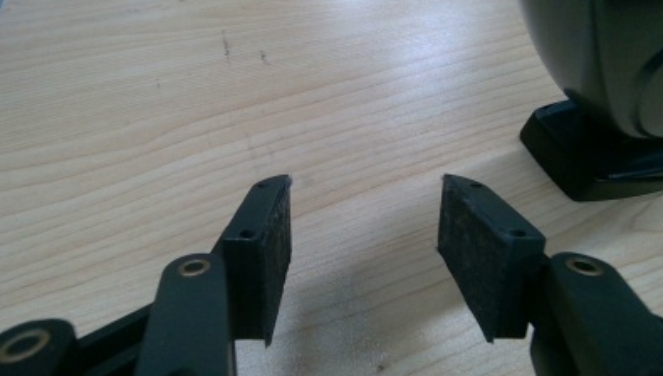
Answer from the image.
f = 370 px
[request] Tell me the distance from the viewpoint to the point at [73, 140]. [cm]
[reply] Looks like 18.7 centimetres.
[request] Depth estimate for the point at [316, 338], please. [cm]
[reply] Roughly 12.7 centimetres.
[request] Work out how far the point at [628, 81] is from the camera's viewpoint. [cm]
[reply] Around 9.8 centimetres.
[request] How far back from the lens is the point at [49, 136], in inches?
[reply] About 7.4 inches.
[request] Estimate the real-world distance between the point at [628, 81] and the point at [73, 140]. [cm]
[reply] ~23.2 centimetres
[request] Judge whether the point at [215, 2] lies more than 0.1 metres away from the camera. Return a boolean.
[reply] true
